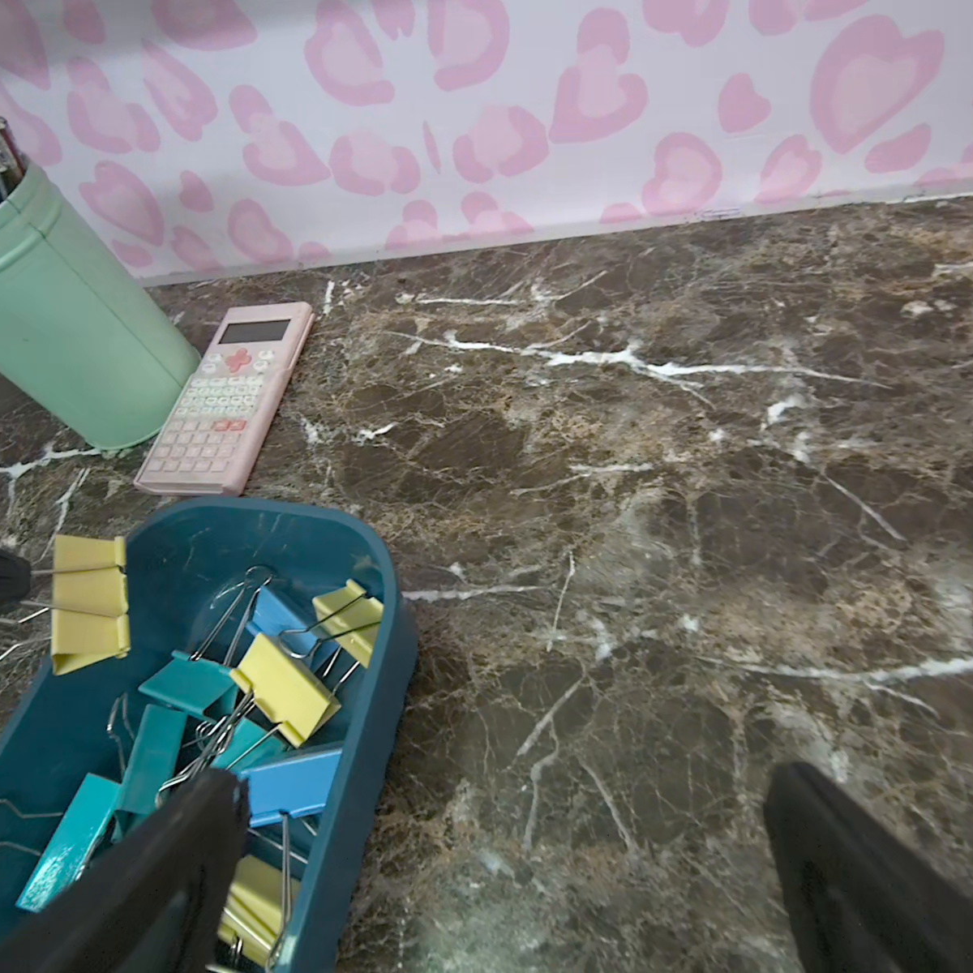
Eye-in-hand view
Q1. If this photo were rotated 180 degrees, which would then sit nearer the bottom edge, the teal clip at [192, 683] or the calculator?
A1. the calculator

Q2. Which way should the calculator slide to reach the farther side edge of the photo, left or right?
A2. right

